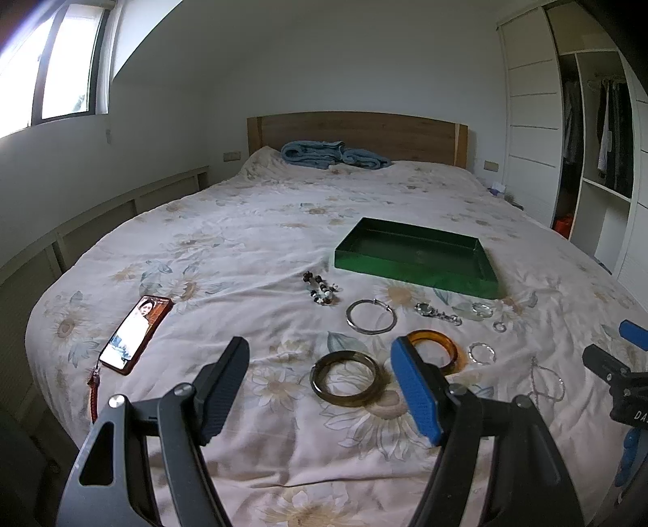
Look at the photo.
Q1. For this image, determine the depth of pixel column 230, row 110.
a: 1.7 feet
b: 3.8 feet
c: 5.7 feet
d: 2.6 feet
A1. c

Q2. Of pixel column 152, row 406 and pixel column 203, row 187, which has the smaller depth?
a: pixel column 152, row 406
b: pixel column 203, row 187
A2. a

Q3. Pixel column 273, row 173 and pixel column 409, row 256: which of them is farther from the lens?
a: pixel column 273, row 173
b: pixel column 409, row 256
A3. a

Q4. Tell me how far into the scene pixel column 288, row 176 sits, measured from the camera.
a: 10.5 feet
b: 2.2 feet
c: 4.8 feet
A4. c

Q5. Need depth of pixel column 279, row 299 from the camera.
a: 0.3 feet
b: 0.6 feet
c: 2.3 feet
d: 1.2 feet
A5. d

Q6. From pixel column 273, row 173, how far is pixel column 203, row 187?
a: 1.9 feet
b: 1.2 feet
c: 4.9 feet
d: 3.0 feet
A6. d

